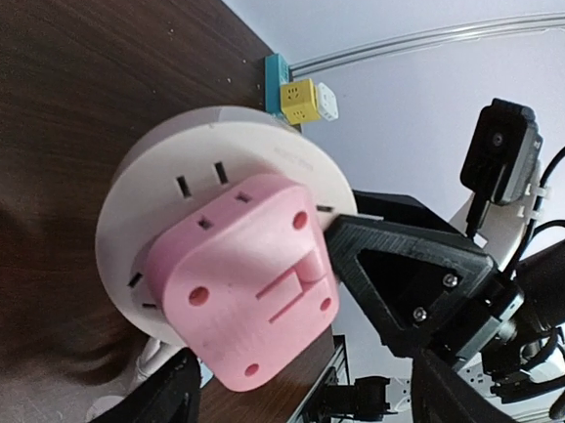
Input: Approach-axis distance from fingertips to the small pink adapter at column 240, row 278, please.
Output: 0.8 centimeters.
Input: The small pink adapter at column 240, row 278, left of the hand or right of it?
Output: Left.
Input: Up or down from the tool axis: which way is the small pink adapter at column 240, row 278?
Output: Up.
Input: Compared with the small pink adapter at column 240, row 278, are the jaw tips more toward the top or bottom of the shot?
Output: Bottom.
